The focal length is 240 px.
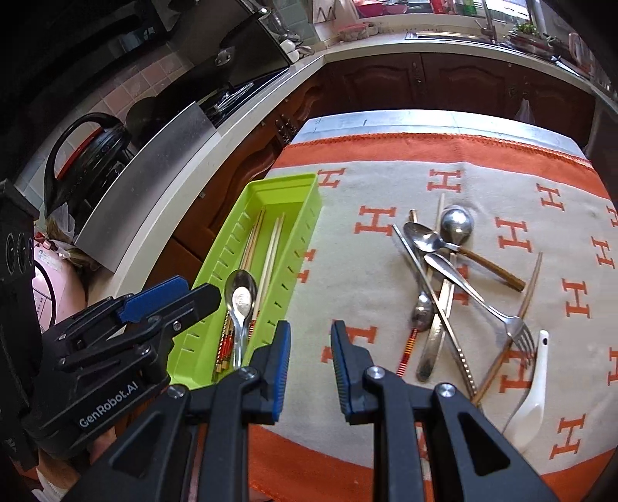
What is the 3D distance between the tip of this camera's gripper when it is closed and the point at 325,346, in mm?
100

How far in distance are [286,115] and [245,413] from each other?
2.157ft

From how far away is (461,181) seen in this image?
252mm

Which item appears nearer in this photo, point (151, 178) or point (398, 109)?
point (151, 178)

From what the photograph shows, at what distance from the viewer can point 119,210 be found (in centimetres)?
28.0

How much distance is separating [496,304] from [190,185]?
17.52 inches

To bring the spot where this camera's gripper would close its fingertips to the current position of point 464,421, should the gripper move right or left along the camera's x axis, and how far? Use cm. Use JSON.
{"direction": "right", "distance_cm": 4.9}

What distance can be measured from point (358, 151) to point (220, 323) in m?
0.334

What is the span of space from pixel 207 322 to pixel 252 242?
12.5cm

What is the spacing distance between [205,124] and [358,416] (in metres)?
0.523

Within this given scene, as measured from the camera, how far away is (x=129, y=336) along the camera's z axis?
0.272ft

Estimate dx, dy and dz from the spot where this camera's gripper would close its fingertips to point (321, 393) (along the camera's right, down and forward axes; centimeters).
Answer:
(1.0, 8.1, 6.7)

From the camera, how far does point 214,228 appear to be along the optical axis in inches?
16.89

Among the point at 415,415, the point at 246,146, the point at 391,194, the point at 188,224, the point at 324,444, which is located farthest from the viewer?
the point at 246,146

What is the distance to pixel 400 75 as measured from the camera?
58.1 cm

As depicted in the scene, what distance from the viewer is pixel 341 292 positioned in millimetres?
243

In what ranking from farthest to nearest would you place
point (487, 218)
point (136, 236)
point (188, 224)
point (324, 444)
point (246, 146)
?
point (246, 146), point (188, 224), point (136, 236), point (487, 218), point (324, 444)

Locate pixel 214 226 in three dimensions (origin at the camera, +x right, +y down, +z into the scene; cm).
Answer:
(-18.4, -7.7, 42.8)

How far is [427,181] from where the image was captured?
0.273 m

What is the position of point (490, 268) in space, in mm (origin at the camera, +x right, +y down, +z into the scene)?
(177, 2, 182)

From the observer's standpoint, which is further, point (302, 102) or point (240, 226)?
point (302, 102)

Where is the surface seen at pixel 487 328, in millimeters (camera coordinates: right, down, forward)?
(163, 57, 166)

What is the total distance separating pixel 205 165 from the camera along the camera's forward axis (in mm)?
355

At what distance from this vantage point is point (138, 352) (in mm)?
74

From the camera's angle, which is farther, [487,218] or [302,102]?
[302,102]

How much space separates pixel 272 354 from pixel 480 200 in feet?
0.953

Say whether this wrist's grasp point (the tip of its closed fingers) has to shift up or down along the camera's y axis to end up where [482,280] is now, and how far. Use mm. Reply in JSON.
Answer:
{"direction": "up", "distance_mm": 23}
